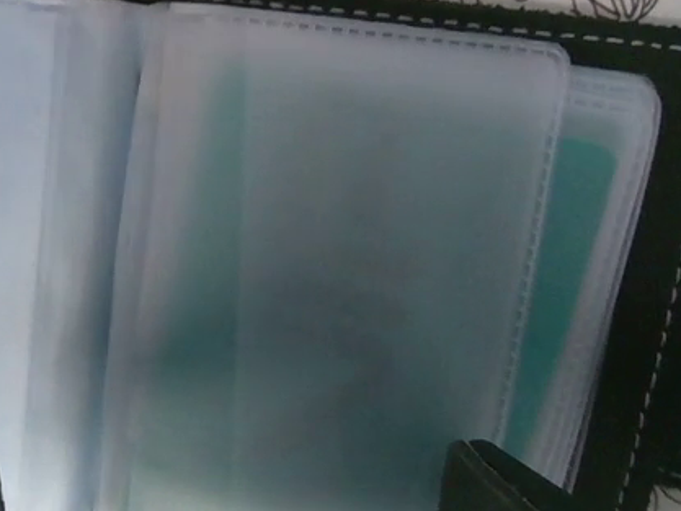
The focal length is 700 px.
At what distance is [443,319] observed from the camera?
0.100 meters

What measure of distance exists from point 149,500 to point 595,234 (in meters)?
0.076

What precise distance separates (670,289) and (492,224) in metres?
0.026

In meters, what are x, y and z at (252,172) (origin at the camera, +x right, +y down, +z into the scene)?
(-0.012, -0.012, 0.096)

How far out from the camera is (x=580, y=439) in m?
0.107

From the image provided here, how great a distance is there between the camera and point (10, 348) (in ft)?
0.333

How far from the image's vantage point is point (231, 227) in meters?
0.098

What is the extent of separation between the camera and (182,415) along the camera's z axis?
10.3cm

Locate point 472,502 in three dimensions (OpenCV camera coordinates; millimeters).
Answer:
(16, 30, 91)

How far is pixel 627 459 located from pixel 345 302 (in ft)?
0.151

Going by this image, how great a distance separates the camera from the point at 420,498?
10.5 centimetres

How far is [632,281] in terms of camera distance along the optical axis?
0.338 ft

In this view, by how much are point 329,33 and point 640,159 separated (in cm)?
4.4

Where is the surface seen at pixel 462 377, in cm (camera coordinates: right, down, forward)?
(1.6, 1.7, 10.2)

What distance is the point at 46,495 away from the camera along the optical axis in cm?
10.6

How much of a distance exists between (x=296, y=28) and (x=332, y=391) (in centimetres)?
5.1

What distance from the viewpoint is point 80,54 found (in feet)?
0.309
